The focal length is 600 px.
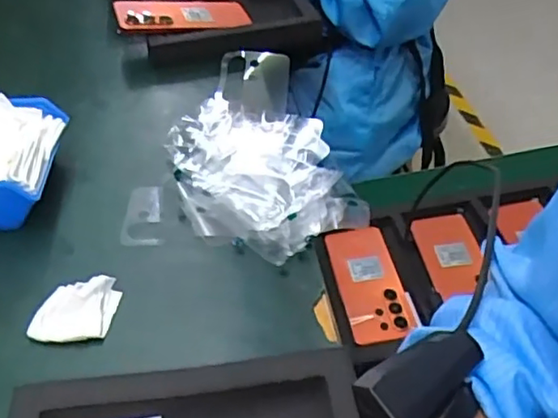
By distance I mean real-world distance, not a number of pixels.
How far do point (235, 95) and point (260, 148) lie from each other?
128 millimetres

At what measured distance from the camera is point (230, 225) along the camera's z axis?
52.1 centimetres

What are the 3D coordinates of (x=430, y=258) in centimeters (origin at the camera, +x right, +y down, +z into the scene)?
(19.2, 6.2, 77.1)

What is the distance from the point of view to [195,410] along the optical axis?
0.403 m

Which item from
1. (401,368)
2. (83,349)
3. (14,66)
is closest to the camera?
(401,368)

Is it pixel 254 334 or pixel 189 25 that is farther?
pixel 189 25

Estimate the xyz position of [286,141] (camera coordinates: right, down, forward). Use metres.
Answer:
(0.007, -0.068, 0.593)

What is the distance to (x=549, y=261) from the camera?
1.104 feet

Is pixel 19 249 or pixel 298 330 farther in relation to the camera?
pixel 19 249

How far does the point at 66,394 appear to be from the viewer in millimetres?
395

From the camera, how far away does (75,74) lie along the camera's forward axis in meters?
0.671

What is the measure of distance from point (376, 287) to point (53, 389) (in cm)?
43.6

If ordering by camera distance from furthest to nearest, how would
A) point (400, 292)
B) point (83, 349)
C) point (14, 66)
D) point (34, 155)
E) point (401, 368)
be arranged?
point (400, 292), point (14, 66), point (34, 155), point (83, 349), point (401, 368)

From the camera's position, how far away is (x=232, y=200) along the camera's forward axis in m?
0.543

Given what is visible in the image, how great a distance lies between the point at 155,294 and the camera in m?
0.486

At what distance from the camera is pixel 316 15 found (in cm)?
79.0

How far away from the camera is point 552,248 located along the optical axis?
33.8cm

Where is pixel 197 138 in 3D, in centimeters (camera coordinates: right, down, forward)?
(-7.8, -6.9, 57.4)

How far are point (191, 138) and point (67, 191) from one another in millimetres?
125

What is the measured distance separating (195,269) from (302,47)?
375 millimetres

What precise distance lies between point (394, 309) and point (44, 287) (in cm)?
40.2

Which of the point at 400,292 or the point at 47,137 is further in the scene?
the point at 400,292

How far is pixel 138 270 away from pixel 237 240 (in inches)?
3.30
